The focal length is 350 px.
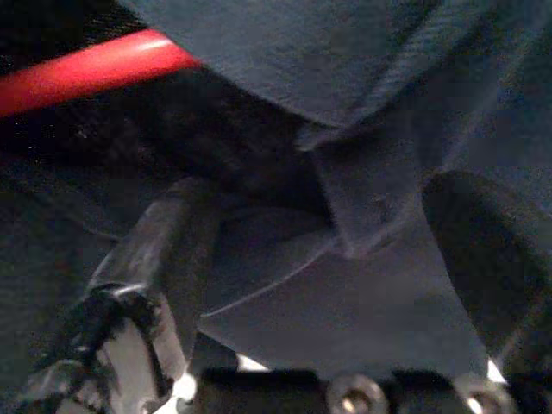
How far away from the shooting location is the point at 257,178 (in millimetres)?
137

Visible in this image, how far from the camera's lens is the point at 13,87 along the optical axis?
100 mm

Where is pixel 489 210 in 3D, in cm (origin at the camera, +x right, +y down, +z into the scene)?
(4.5, 0.2, 7.3)

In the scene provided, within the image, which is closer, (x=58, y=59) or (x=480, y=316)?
(x=480, y=316)

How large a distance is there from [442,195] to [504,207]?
0.022 metres

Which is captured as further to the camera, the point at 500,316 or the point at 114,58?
the point at 114,58

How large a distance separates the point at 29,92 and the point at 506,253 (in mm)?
128

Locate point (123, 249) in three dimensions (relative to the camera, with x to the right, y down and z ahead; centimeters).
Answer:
(-2.8, 0.8, 6.3)

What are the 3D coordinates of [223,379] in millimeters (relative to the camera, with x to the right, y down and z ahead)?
(-8, 28, 54)

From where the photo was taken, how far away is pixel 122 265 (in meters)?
0.060

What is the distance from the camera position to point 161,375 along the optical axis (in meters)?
0.063

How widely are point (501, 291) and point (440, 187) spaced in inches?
1.31

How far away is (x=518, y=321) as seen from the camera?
0.203 feet

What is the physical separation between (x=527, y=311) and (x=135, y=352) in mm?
67

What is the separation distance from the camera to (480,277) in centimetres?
7.4

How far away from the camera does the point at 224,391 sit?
5.3 centimetres

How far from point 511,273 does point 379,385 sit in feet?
0.105

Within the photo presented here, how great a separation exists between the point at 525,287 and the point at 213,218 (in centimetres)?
6.6

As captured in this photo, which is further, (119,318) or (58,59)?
(58,59)

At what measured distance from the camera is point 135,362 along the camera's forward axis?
0.058 m

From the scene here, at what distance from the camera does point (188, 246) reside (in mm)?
68
